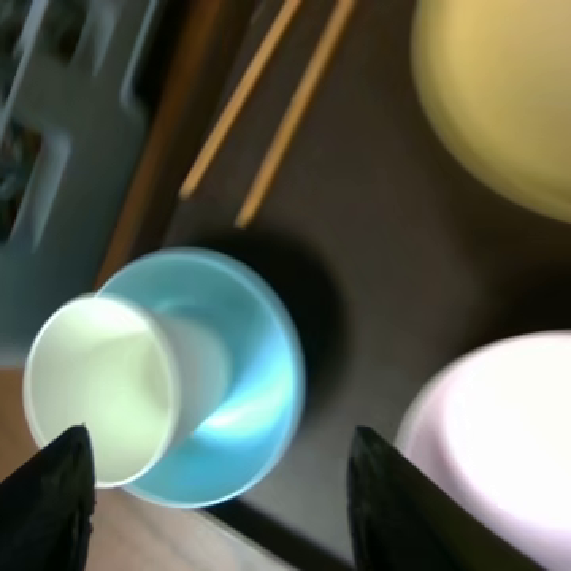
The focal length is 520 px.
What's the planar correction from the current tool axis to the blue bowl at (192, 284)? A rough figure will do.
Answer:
left 1cm, then down 4cm
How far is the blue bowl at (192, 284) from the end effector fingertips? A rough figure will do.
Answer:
17cm
